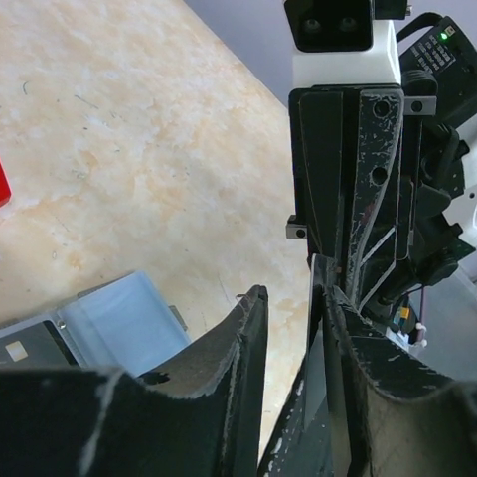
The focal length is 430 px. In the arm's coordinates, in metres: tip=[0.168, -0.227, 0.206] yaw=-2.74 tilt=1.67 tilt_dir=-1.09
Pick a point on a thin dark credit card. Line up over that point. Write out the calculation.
Thin dark credit card: at (31, 348)
Spot straight below the gripper: (98, 460)
Offset right in the image: about -0.062 m
Offset up in the image: about 0.045 m
Image right, in the arm's axes = (cos(yaw), sin(yaw)) = (cos(-2.74), sin(-2.74)) = (-0.920, -0.391)
Image up, in the arm's axes = (-sin(yaw), cos(yaw)) = (0.391, -0.920)
Move = offset right * image right + offset up * image up = -0.062 * (-0.920, -0.391) + 0.045 * (0.391, -0.920) = (0.075, -0.017) m
New position = tip + move = (0.168, -0.227) + (0.075, -0.017) = (0.243, -0.244) m
Length of the move = sqrt(0.075^2 + (-0.017)^2) = 0.077 m
Lined up already (within 0.02 m)? 0.077 >= 0.02, so no
